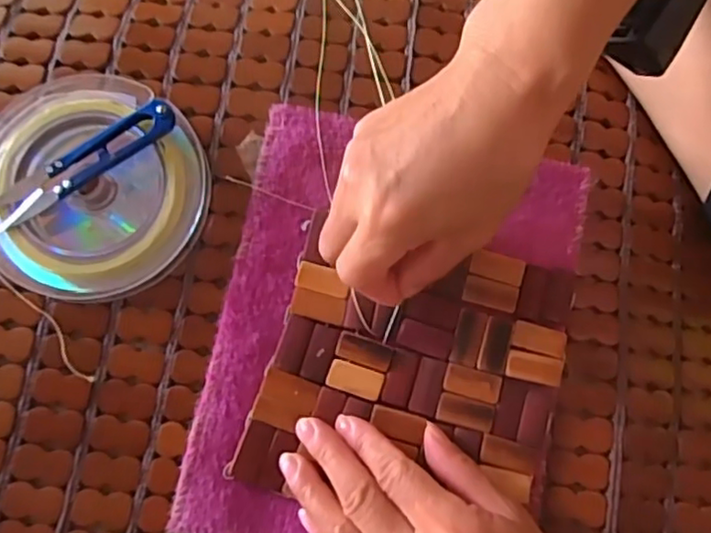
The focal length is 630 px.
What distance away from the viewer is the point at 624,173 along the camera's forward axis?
0.350m

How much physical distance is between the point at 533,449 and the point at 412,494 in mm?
79

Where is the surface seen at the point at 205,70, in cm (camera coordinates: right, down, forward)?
(-8.3, -10.9, 35.1)

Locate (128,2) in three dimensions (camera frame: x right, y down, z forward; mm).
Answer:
(-132, -154, 369)

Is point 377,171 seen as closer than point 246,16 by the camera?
Yes

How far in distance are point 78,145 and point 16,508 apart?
0.593ft

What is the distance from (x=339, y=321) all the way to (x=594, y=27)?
0.577ft

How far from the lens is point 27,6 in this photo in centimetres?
36.7

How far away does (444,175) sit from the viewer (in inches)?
9.57

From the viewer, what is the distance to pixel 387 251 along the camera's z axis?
25.9cm

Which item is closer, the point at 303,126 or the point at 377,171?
the point at 377,171

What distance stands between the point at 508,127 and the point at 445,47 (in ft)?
0.438

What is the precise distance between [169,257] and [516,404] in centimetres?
19.2

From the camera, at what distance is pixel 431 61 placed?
35.2 cm

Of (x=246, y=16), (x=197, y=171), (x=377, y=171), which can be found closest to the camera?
(x=377, y=171)

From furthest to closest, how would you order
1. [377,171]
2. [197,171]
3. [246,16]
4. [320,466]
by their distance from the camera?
[246,16] → [197,171] → [320,466] → [377,171]

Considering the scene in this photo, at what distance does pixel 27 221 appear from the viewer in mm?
315

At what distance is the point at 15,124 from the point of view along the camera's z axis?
0.332m

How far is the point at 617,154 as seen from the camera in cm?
35.0

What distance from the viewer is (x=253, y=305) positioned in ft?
1.059

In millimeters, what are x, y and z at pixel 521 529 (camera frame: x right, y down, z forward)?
(71, 112, 266)

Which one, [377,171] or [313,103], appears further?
[313,103]

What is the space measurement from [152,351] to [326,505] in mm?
118
